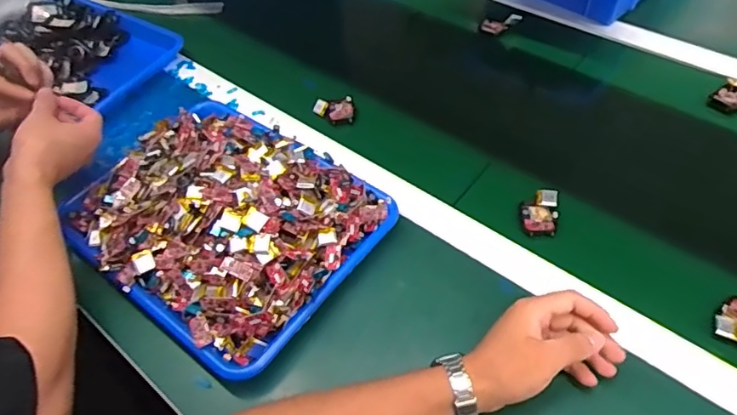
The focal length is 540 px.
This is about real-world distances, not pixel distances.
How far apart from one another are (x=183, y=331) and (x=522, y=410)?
1.027 ft

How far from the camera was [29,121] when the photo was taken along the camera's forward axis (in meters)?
0.555

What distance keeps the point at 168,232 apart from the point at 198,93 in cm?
27.9

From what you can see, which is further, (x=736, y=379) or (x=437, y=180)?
(x=437, y=180)

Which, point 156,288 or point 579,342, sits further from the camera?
point 156,288

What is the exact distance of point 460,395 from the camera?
0.418 metres

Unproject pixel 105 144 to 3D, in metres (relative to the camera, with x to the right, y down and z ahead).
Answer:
(-0.348, -0.083, 0.713)

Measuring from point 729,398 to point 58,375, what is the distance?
0.571 metres

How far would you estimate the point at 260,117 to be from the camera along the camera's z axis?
2.338ft

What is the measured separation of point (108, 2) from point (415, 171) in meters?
0.687

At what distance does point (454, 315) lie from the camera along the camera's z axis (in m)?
0.575

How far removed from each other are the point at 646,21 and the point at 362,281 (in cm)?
65.0

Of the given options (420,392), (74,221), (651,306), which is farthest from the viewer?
(74,221)

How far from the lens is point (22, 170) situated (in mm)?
520

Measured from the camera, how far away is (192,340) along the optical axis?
19.22 inches

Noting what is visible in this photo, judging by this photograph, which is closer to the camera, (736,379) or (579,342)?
(579,342)

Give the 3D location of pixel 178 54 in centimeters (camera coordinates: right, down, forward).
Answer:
(-27.9, -22.5, 79.1)

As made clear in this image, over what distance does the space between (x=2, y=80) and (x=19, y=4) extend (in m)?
0.400

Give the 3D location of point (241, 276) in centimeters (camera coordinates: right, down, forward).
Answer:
(-12.0, 6.5, 50.9)

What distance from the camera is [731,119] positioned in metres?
0.661

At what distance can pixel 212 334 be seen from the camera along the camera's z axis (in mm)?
493

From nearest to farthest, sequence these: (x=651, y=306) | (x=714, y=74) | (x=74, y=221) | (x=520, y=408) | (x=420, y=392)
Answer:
(x=420, y=392)
(x=520, y=408)
(x=651, y=306)
(x=74, y=221)
(x=714, y=74)

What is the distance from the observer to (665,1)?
85.8cm
